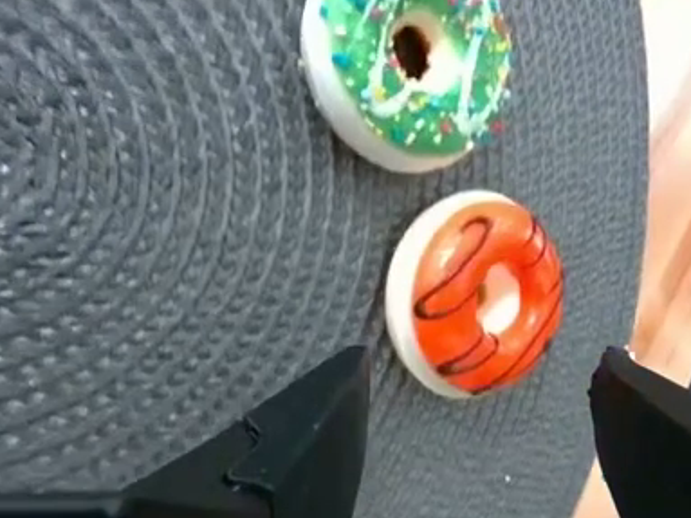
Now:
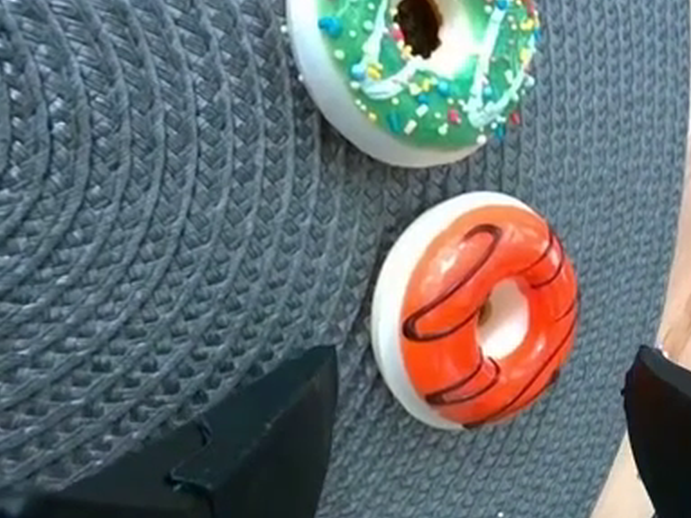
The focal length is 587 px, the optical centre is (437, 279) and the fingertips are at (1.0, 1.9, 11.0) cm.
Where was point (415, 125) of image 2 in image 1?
[415, 137]
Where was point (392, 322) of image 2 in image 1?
[404, 305]
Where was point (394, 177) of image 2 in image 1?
[396, 184]
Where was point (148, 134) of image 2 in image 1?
[194, 159]
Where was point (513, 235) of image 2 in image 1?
[501, 225]
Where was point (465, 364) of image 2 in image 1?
[468, 338]
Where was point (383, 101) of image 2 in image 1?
[387, 119]
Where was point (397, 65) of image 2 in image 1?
[397, 88]
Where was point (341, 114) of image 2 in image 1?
[353, 132]
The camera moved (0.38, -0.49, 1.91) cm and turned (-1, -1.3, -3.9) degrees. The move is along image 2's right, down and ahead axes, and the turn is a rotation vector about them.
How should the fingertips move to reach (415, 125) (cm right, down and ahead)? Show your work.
In image 1: (415, 137)
Lens distortion: small
Corrected for the turn = (415, 137) rotated by (1, 1.3, 3.9) degrees = (438, 125)
Disparity in x = 438 - 415 = 23 px
Pixels from centre = 438 - 437 = 1 px
Depth = (focal length · move right - pixels from centre · move ahead) / disparity = (587 · 0.38 - 1 · 1.91) / 23 = (223.06 - 1.91) / 23 = 221.15 / 23 = 9.6 cm
Right of the camera = (x - centre x) · depth / focal length = (415 - 437) · 9.6 / 587 = -0.4 cm
Down from the camera = (y - centre y) · depth / focal length = (125 - 279) · 9.6 / 587 = -2.5 cm
From the fingertips = (right, down, depth) - fingertips = (-0.4, -2.5, 9.6) - (1.0, 1.9, 11.0) = (-1.4, -4.4, -1.4) cm
Would closing now pinch that exact spot? no
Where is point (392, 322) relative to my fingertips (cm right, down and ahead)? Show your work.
In image 1: (404, 305)
Lens distortion: small
Corrected for the turn = (404, 305) rotated by (1, 1.3, 3.9) degrees = (416, 293)
Disparity in y = 293 - 322 = -29 px
Pixels from centre = 293 - 279 = 14 px
Depth = (focal length · move down - pixels from centre · move ahead) / disparity = (587 · (-0.49) - 14 · 1.91) / (-29) = (-287.63 - 26.74) / (-29) = -314.37 / (-29) = 10.8 cm
Right of the camera = (x - centre x) · depth / focal length = (392 - 437) · 10.8 / 587 = -0.8 cm
Down from the camera = (y - centre y) · depth / focal length = (322 - 279) · 10.8 / 587 = 0.8 cm
From the fingertips = (right, down, depth) - fingertips = (-0.8, 0.8, 10.8) - (1.0, 1.9, 11.0) = (-1.8, -1.1, -0.2) cm
Would closing now pinch that exact spot? maybe
